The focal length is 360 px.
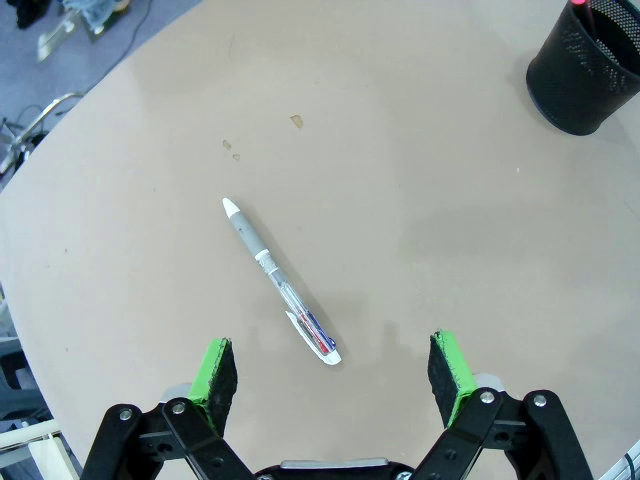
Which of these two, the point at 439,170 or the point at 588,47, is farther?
the point at 439,170

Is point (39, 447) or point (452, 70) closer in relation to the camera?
point (452, 70)

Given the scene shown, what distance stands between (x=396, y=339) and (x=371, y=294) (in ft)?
0.12

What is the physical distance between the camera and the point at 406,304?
0.779ft

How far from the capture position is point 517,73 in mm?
242

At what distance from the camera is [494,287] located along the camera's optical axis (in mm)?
230

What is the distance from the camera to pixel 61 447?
672 mm

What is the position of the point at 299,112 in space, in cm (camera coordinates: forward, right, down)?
(26.3, -1.5, -10.1)

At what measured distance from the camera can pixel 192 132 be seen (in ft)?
0.90

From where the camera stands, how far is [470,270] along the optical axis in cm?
23.4

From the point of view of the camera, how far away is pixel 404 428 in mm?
228

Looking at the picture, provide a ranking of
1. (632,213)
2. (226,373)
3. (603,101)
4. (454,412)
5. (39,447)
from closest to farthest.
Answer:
(454,412) → (226,373) → (603,101) → (632,213) → (39,447)

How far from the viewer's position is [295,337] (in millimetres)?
245

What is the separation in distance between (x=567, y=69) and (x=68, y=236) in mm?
428

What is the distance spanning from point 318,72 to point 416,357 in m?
0.23

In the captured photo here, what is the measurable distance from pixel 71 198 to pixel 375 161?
0.917 ft

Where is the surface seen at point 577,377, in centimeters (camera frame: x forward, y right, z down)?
(21.1, 19.4, 10.0)
